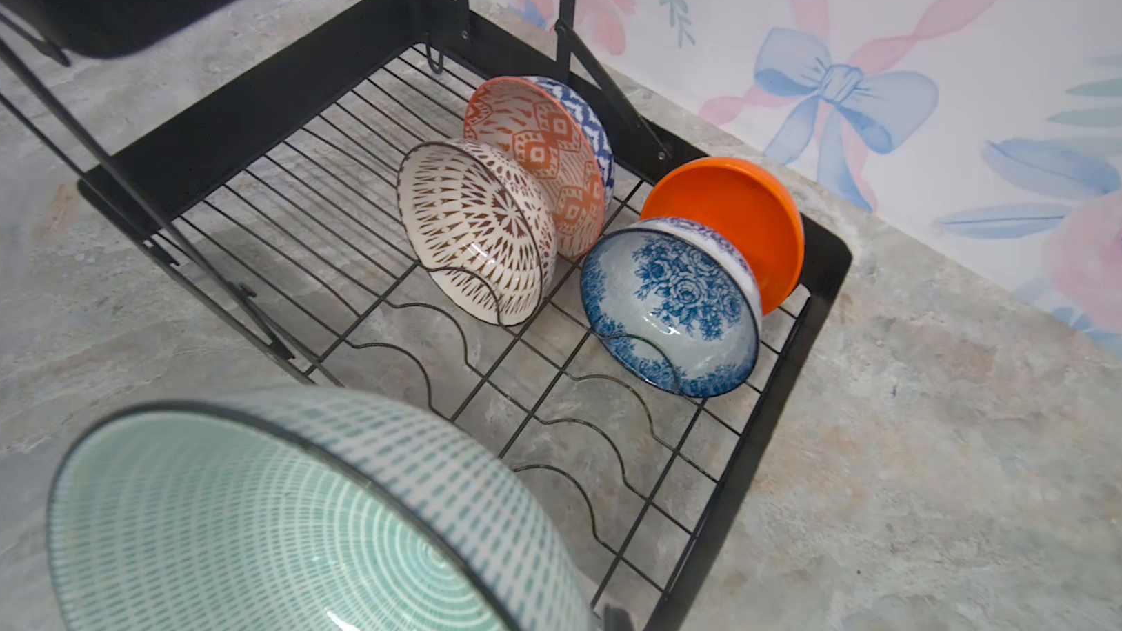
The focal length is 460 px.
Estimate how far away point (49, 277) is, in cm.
31.7
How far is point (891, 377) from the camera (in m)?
0.370
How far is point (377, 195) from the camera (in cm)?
37.6
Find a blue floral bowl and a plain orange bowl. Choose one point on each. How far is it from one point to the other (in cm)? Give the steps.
Blue floral bowl: at (672, 301), depth ~ 32.9 cm
Plain orange bowl: at (718, 192), depth ~ 30.2 cm
Offset across the image ~ 6.8 cm
Depth offset = 32.9 - 30.2 = 2.7 cm
Distance = sqrt(offset across the image**2 + depth offset**2) = sqrt(6.8**2 + 2.7**2) = 7.3 cm
